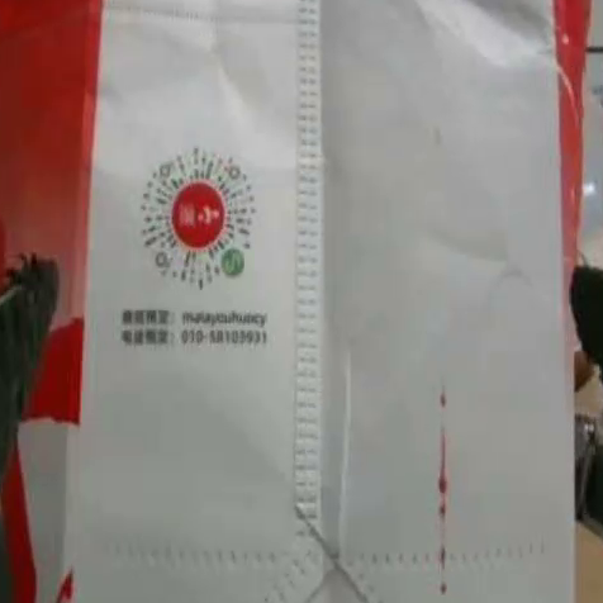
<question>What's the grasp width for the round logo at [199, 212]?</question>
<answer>Roughly 2.2 centimetres</answer>
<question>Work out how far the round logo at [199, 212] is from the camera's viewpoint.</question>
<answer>Roughly 25.2 centimetres</answer>
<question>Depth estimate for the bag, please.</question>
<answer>Roughly 25.8 centimetres</answer>
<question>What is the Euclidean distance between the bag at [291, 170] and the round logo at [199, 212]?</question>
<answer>Roughly 4.1 centimetres</answer>
